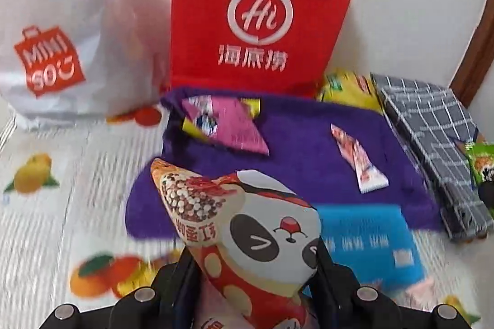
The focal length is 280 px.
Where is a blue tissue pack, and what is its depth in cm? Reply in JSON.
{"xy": [368, 237], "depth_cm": 22.7}
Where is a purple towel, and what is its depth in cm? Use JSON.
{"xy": [305, 160], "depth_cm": 36.7}
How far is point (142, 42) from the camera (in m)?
0.333
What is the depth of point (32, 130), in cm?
31.3
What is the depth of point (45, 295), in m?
0.186
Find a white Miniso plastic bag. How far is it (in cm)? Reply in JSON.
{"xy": [54, 31], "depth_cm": 22.3}
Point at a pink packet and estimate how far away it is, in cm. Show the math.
Position in the image: (222, 119)
Opposite edges: (222, 144), (231, 97)
Apparent span = sqrt((231 - 222)^2 + (144 - 97)^2) = 48 px
Real span: about 5.5 cm
Depth = focal length * real span / apparent span = 280 * 5.5 / 48 = 32.1 cm
